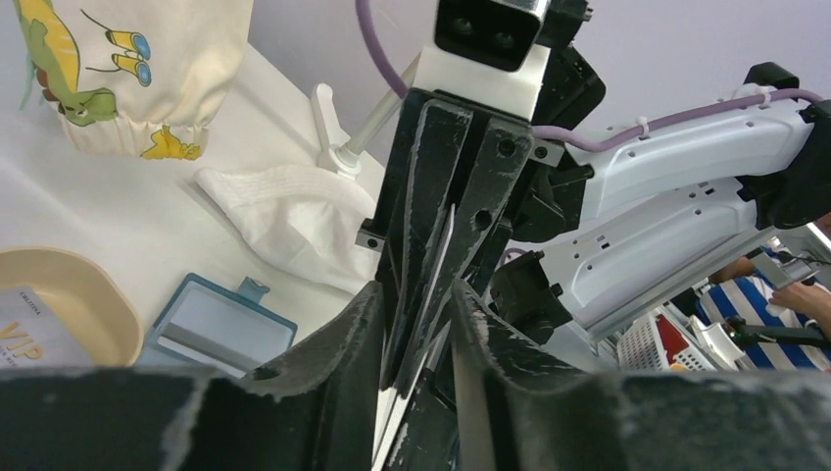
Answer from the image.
Q: From the camera's perspective, if the gripper moves sideways to knock the thin pale card located at (38,343) aside, is the gripper side closest to the thin pale card located at (38,343) its left or right?
[1] right [2] left
A: 2
Q: Relative to the gripper in the camera image, which side does the thin pale card located at (38,343) occupy, right or left?
[1] left [2] right
A: 1
